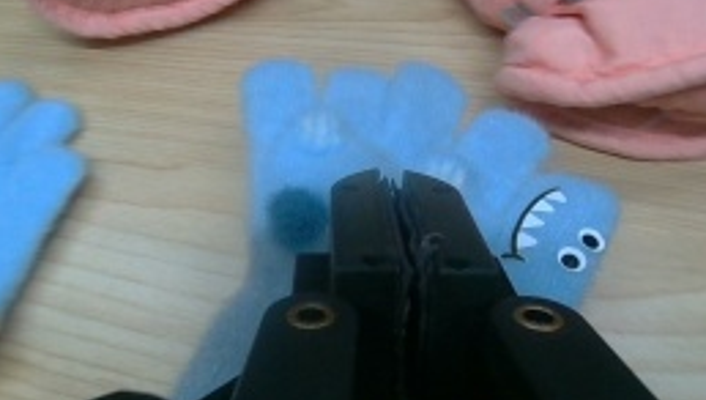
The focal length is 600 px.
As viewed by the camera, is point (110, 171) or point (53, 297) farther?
point (110, 171)

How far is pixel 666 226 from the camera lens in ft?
0.610

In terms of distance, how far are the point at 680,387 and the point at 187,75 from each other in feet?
0.620

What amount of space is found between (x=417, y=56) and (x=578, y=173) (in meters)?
0.075

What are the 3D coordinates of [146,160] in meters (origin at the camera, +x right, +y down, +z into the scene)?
(-0.071, -0.014, 0.201)

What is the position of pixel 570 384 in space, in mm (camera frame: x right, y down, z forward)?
(22, 18, 60)

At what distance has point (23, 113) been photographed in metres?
0.203

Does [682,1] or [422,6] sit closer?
[682,1]

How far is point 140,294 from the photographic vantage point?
0.172m

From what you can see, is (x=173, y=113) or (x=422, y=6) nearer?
(x=173, y=113)

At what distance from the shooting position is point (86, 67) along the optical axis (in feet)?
0.745

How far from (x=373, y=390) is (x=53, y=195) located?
0.142 metres

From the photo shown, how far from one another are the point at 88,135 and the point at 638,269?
185mm

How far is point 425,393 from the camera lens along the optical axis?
3.05 inches

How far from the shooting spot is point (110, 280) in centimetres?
17.4

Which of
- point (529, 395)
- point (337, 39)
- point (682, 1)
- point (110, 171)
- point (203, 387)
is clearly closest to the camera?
point (529, 395)

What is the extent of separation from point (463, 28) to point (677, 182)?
97 millimetres

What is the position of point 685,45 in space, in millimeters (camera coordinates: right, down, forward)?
(94, -44, 171)

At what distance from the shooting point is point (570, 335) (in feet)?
0.224

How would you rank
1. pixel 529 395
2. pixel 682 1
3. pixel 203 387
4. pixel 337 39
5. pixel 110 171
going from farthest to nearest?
pixel 337 39 > pixel 110 171 > pixel 682 1 > pixel 203 387 > pixel 529 395

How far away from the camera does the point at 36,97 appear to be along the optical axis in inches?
8.54

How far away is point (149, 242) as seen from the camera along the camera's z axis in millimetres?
182
